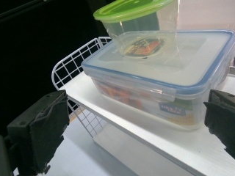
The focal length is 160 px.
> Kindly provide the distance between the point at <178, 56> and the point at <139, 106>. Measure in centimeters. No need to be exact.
8 cm
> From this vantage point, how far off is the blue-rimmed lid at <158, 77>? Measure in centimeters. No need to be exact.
16 cm
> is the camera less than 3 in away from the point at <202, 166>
no
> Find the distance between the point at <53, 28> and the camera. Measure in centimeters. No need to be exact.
113 cm
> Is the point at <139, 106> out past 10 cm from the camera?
yes
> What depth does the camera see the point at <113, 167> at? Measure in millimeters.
391 mm
